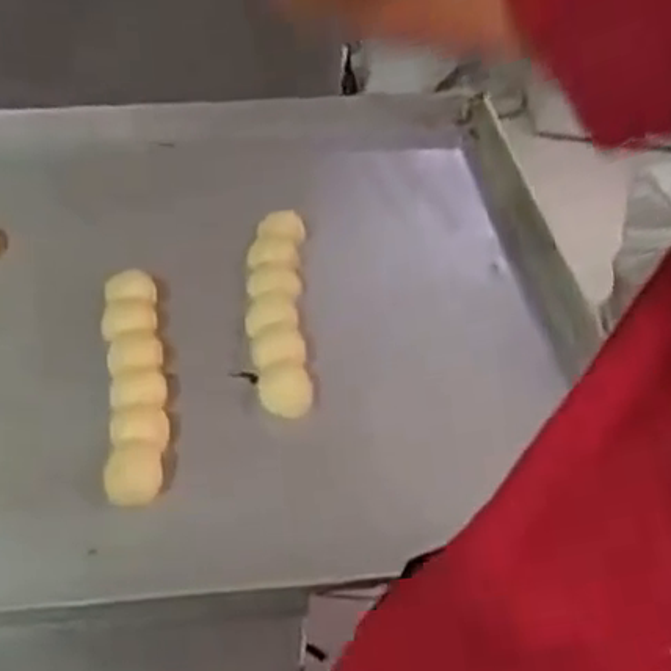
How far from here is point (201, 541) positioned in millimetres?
595

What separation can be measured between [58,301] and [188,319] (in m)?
0.10

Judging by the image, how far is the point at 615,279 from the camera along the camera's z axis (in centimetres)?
71.9

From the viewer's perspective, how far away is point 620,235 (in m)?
0.70

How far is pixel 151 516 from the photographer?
1.957 feet

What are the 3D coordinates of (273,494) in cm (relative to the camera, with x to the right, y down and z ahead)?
(-4.1, 10.2, 62.4)

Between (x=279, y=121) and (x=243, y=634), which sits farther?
(x=279, y=121)

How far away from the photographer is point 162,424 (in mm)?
620

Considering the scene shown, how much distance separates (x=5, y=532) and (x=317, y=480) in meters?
0.20

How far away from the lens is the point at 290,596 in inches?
21.77

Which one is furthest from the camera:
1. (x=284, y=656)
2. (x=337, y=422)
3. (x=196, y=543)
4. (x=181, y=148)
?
(x=181, y=148)

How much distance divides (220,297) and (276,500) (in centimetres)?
16.8

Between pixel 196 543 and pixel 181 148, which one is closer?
pixel 196 543

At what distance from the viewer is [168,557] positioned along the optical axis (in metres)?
0.58

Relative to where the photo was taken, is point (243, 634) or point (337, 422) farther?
point (337, 422)

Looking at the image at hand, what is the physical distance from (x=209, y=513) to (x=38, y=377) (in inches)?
6.19

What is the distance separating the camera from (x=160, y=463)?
23.89 inches

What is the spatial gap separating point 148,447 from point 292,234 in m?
0.21

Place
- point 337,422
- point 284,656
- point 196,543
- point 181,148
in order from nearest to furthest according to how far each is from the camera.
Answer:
point 284,656, point 196,543, point 337,422, point 181,148

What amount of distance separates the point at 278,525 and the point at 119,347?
160mm

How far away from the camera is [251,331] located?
68.3cm

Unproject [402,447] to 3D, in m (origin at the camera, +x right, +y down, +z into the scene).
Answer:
(0.043, 0.074, 0.653)

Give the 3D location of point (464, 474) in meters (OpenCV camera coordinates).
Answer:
(0.082, 0.089, 0.643)
